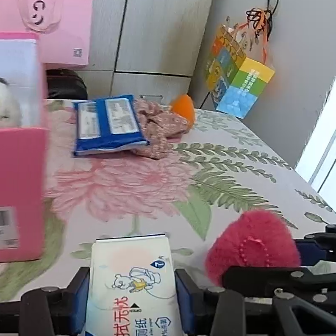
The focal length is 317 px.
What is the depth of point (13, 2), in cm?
74.6
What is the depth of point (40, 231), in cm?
20.7
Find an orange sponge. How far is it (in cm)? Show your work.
Pixel: (183, 105)
Opposite edges: (175, 98), (195, 118)
Size in the image = sqrt((195 - 175)^2 + (118 - 98)^2) = 28 px
Actual size ≈ 4.0 cm
Depth = focal length * actual size / size in the image = 317 * 4.0 / 28 = 45.3 cm
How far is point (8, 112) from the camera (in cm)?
29.3
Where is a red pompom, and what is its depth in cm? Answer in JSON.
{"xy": [253, 252], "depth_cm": 18.6}
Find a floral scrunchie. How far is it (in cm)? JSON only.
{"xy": [159, 131], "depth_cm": 38.4}
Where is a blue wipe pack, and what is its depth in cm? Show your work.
Pixel: (107, 124)
Opposite edges: (76, 129), (138, 121)
Size in the image = sqrt((138 - 76)^2 + (129 - 121)^2) = 63 px
Actual size ≈ 7.5 cm
Depth = focal length * actual size / size in the image = 317 * 7.5 / 63 = 37.7 cm
